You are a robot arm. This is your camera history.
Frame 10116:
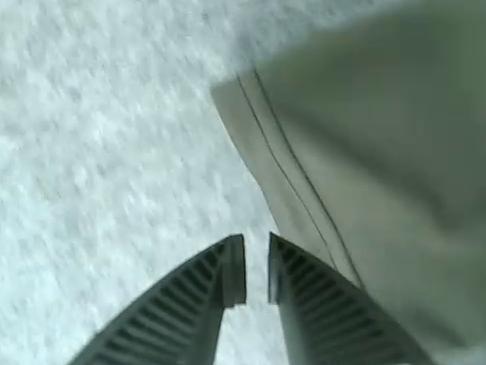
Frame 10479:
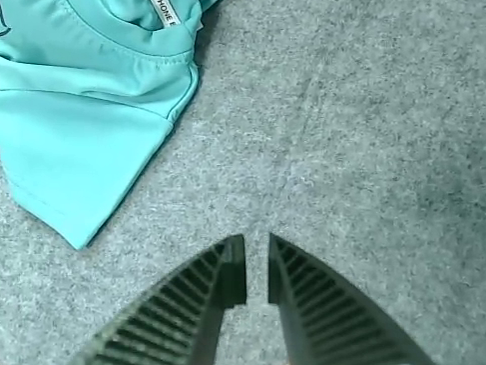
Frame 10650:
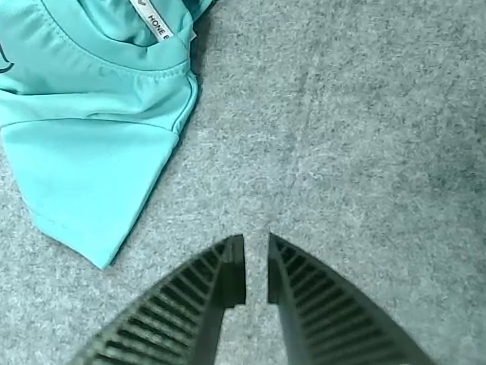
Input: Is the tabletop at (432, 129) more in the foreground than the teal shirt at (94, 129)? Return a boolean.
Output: True
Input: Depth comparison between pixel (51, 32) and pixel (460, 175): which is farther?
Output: Pixel (51, 32)
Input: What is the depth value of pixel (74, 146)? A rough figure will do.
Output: 318 mm
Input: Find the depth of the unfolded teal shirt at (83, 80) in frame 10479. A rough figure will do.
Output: 300 mm
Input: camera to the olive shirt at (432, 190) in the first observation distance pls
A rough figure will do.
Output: 190 mm
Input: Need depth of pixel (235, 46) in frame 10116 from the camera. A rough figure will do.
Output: 199 mm
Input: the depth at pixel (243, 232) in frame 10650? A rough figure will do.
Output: 277 mm
